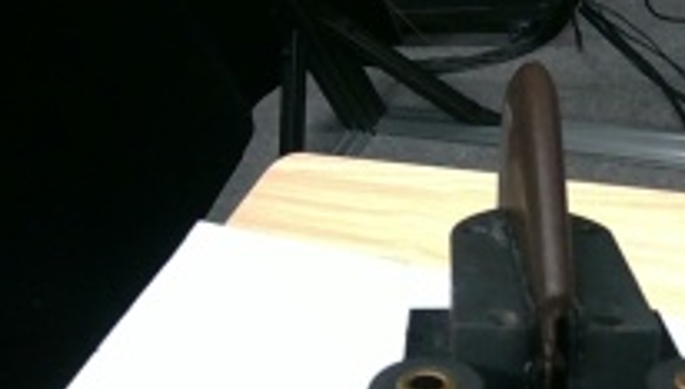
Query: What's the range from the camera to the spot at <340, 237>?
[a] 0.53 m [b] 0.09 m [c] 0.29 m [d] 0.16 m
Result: a
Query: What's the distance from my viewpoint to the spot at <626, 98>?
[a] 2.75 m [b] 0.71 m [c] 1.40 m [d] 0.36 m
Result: c
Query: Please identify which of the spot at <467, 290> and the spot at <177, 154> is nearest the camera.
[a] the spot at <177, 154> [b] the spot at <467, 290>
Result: b
